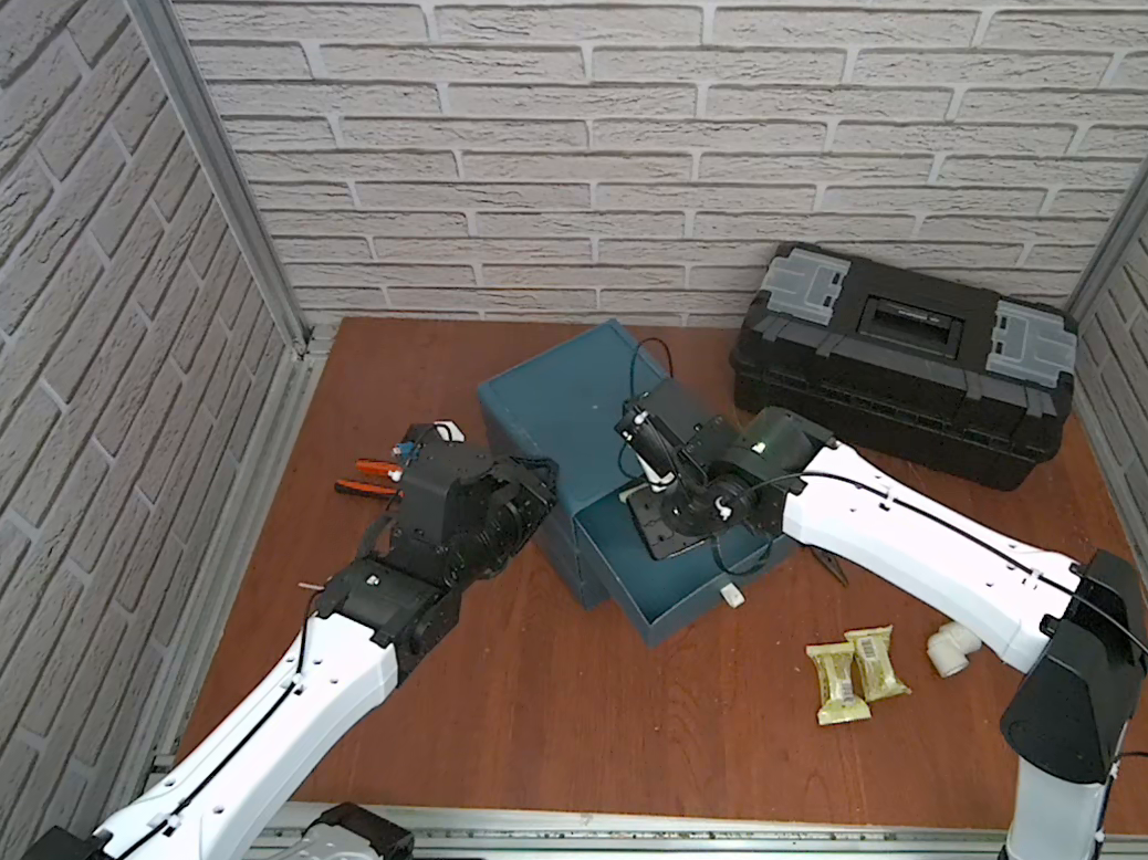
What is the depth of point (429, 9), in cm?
89.4
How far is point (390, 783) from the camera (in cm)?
83.1
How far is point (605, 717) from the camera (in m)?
0.87
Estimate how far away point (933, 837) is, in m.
0.82
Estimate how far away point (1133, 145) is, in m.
1.02
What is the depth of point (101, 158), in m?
0.81
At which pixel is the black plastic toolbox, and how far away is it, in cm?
(916, 365), 97.0 cm
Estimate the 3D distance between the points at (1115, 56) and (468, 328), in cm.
92.4
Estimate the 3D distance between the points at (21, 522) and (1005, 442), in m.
1.02
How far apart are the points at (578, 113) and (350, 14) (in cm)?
27.7
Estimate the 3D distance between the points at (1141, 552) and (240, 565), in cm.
116.5
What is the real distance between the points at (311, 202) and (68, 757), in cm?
70.7
